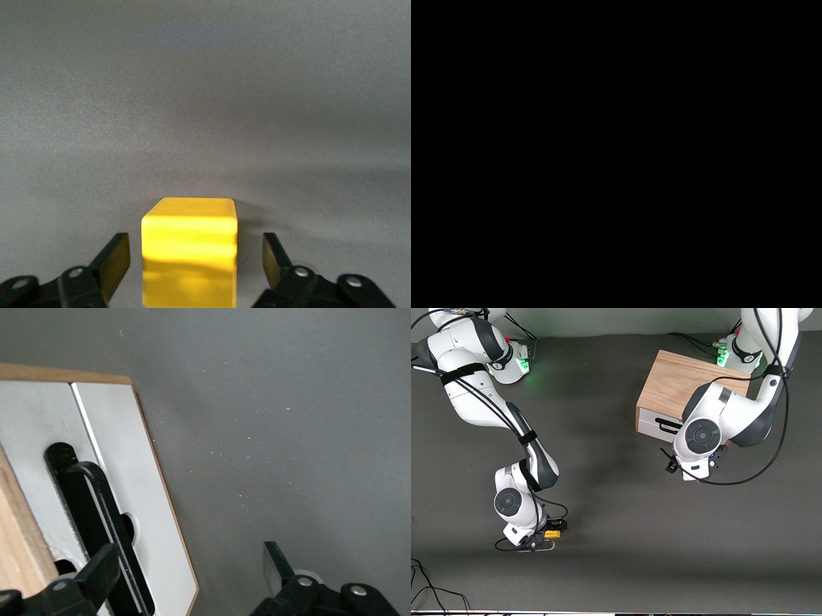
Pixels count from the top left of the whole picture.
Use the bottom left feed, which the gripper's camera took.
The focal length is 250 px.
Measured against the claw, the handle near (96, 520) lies left.
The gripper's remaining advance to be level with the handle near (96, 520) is 6.3 cm.
